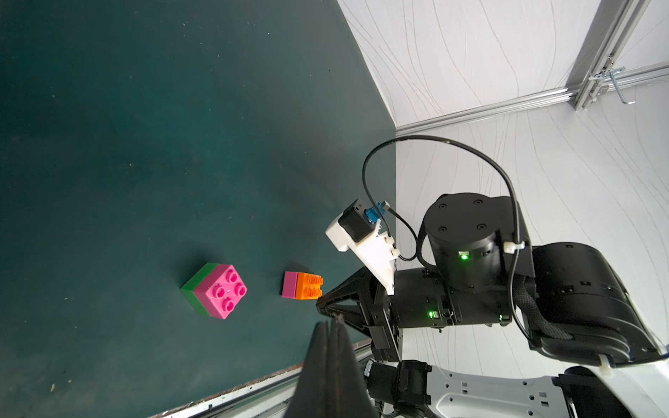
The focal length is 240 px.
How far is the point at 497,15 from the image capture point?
0.576m

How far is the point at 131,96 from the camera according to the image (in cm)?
19.1

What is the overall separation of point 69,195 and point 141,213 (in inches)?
1.66

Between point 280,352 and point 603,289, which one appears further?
point 280,352

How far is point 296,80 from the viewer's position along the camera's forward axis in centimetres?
39.0

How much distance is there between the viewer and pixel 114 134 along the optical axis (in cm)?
18.0

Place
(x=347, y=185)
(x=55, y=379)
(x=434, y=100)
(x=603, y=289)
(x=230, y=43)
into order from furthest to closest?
(x=434, y=100), (x=347, y=185), (x=230, y=43), (x=603, y=289), (x=55, y=379)

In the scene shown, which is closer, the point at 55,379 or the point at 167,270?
the point at 55,379

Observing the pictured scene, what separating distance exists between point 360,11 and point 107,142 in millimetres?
657

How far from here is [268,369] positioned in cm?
29.6

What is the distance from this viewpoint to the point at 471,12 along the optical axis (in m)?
0.577

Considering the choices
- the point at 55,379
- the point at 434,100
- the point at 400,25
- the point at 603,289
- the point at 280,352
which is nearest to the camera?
the point at 55,379

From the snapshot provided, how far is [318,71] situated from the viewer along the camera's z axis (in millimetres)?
457

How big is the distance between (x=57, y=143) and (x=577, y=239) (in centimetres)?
99.6

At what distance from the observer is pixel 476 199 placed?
0.200m

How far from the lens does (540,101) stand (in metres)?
0.767

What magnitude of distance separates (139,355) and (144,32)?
251 millimetres

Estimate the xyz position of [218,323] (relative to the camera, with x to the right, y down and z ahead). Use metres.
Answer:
(-0.118, 0.109, 0.242)

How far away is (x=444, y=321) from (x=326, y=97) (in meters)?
0.414

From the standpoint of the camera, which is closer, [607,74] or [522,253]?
[522,253]

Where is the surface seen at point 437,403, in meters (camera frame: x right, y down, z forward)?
(0.179, 0.318, 0.426)

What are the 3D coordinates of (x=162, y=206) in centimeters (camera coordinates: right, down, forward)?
(-15.0, -0.2, 20.5)

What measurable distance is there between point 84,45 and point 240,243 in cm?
19.6
